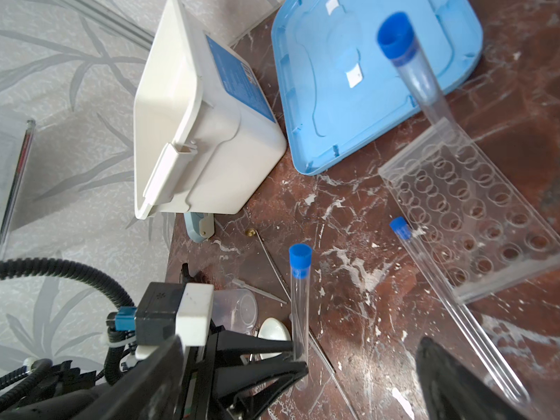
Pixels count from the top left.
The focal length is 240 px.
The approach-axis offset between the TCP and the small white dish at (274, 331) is 0.173 m.
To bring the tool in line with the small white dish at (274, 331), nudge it left.
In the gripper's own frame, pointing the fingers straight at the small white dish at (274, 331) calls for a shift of 0.029 m left and 0.214 m down.
